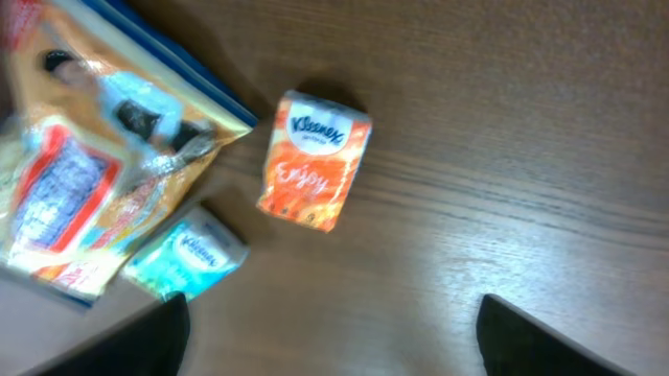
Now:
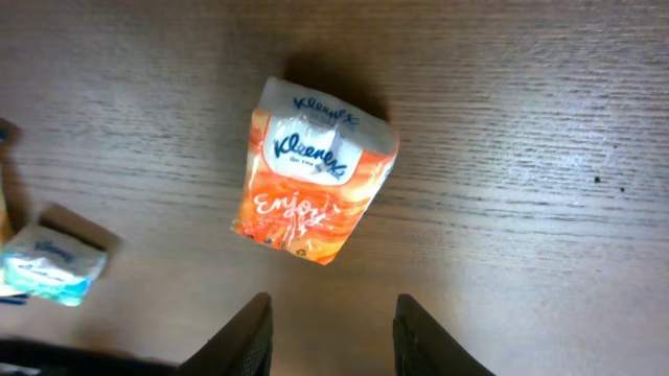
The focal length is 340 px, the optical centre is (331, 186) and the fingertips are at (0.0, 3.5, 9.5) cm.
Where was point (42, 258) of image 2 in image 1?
[209, 235]
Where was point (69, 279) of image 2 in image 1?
[222, 263]
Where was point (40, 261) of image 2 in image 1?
[207, 238]
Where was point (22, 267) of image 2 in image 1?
[187, 244]
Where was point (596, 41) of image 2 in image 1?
out of view
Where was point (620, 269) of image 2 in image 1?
out of view
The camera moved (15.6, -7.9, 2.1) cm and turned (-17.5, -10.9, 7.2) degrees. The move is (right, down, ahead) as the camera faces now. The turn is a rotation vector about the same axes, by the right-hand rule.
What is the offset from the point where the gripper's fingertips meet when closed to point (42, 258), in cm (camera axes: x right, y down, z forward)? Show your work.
Same point in image 1: (209, 235)
Lens distortion: small
Corrected for the turn = (209, 235) rotated by (17.5, 10.9, -7.2) degrees = (279, 141)
Parallax in x = 279 − 42 = 237 px
Pixels from centre = 279 − 331 = -52 px
Depth = (focal length × move right − pixels from centre × move ahead) / parallax = (340 × 15.6 − (-52) × 2.1) / 237 = (5304 − (-109.2)) / 237 = 5413.2 / 237 = 22.8 cm
Right of the camera ≈ -19.6 cm
Down from the camera ≈ 4.9 cm
Offset = (right, down, depth) − fingertips = (-19.6, 4.9, 22.8) − (0.0, 3.5, 9.5) = (-19.6, 1.4, 13.3) cm
Is that point where the fingertips would close? no
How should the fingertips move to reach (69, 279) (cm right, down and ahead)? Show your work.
Same point in image 1: (222, 263)
Lens distortion: small
Corrected for the turn = (222, 263) rotated by (17.5, 10.9, -7.2) degrees = (295, 165)
Parallax in x = 295 − 69 = 226 px
Pixels from centre = 295 − 331 = -36 px
Depth = (focal length × move right − pixels from centre × move ahead) / parallax = (340 × 15.6 − (-36) × 2.1) / 226 = (5304 − (-75.6)) / 226 = 5379.6 / 226 = 23.8 cm
Right of the camera ≈ -18.6 cm
Down from the camera ≈ 6.6 cm
Offset = (right, down, depth) − fingertips = (-18.6, 6.6, 23.8) − (0.0, 3.5, 9.5) = (-18.6, 3.1, 14.3) cm
Is that point where the fingertips would close? no
